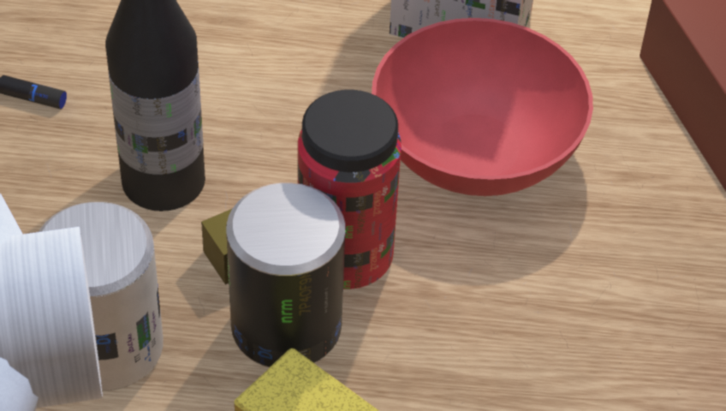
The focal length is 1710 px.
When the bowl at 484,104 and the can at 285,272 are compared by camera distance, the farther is the bowl.
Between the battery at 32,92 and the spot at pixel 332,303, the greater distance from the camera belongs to the battery at 32,92.
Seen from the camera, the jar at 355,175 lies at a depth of 1.08 meters.
